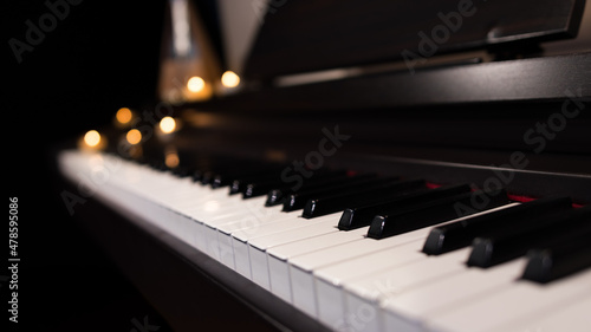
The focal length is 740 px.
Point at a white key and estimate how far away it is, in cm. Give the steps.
Location: (298, 249)
Edge pixels: (270, 280), (367, 227)
Span in pixels = sqrt((367 - 270)^2 + (280 - 227)^2) = 111 px
Real span: about 5.4 cm
Distance = focal length * real span / span in pixels = 740 * 5.4 / 111 = 36.0 cm
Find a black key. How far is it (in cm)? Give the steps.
Location: (489, 225)
Edge pixels: (423, 246), (570, 199)
Span in pixels = sqrt((570 - 423)^2 + (246 - 199)^2) = 154 px
Real span: about 7.0 cm
Distance = focal length * real span / span in pixels = 740 * 7.0 / 154 = 33.6 cm
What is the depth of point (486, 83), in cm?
41.2
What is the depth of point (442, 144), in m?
0.47
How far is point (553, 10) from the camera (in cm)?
41.3
